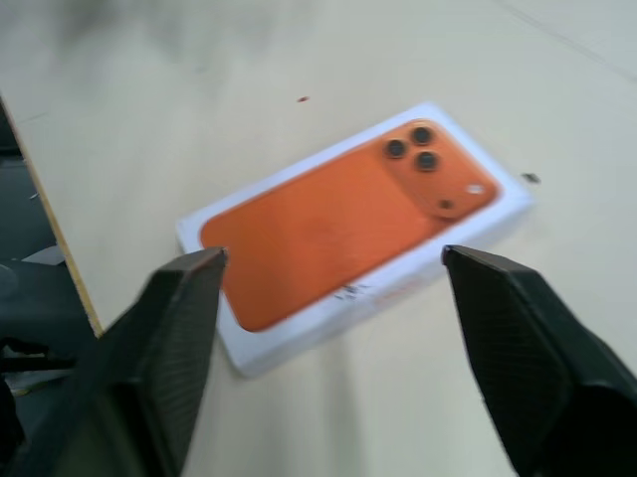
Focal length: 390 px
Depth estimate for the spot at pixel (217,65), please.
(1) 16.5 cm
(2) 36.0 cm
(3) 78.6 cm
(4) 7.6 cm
(2)
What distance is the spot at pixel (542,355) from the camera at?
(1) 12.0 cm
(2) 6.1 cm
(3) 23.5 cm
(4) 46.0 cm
(2)
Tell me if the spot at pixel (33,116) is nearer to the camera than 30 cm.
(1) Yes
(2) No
(2)
